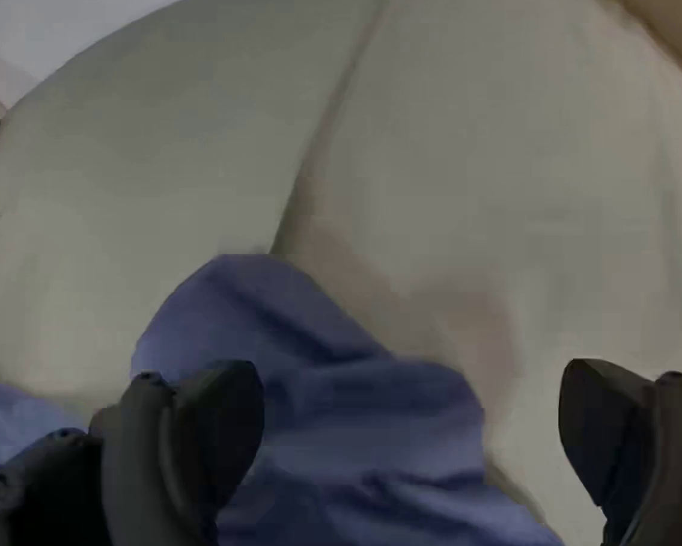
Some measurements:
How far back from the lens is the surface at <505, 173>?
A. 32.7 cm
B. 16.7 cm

B

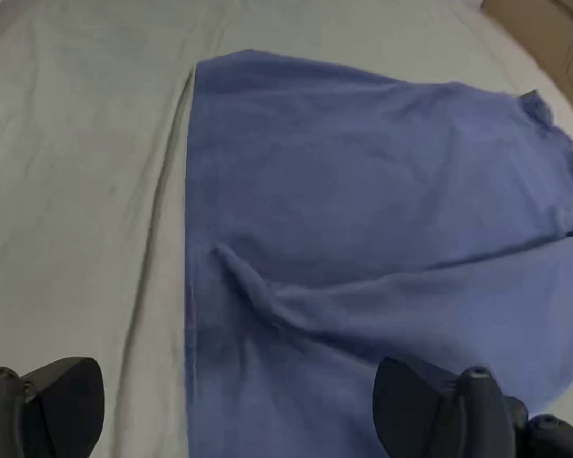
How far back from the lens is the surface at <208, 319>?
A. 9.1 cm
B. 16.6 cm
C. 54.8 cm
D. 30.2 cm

B

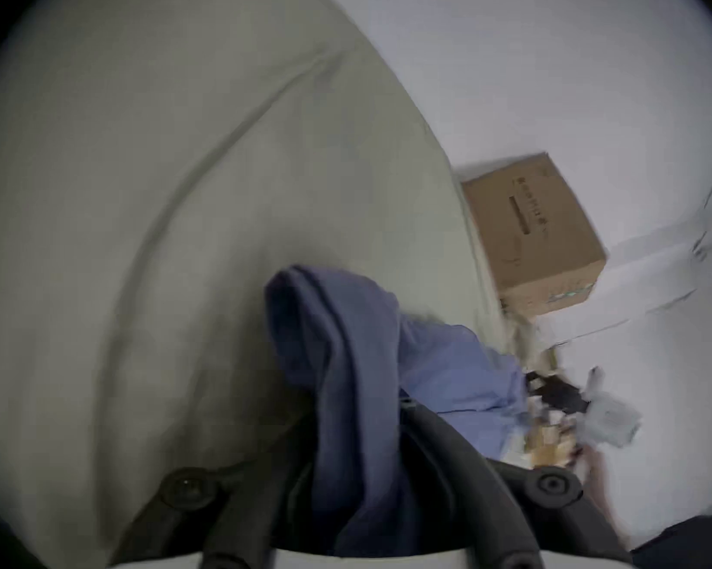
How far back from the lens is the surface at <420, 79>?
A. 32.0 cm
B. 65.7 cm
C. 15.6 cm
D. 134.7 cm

B

